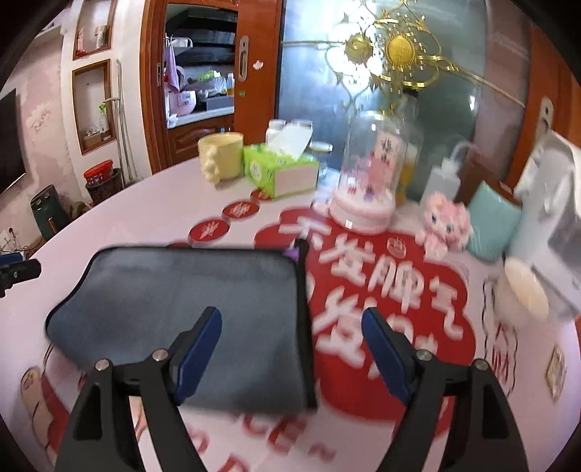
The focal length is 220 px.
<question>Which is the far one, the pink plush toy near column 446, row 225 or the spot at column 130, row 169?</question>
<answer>I'd go with the spot at column 130, row 169.</answer>
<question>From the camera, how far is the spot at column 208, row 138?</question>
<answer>The depth is 411 millimetres.</answer>
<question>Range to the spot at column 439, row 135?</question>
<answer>Around 342 millimetres.</answer>
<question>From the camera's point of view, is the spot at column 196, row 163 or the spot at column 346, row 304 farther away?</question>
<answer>It would be the spot at column 196, row 163.</answer>
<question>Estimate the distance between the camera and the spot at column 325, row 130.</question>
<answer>I'd estimate 497 millimetres.</answer>
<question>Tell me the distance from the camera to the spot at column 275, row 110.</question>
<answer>I'd estimate 525 millimetres.</answer>
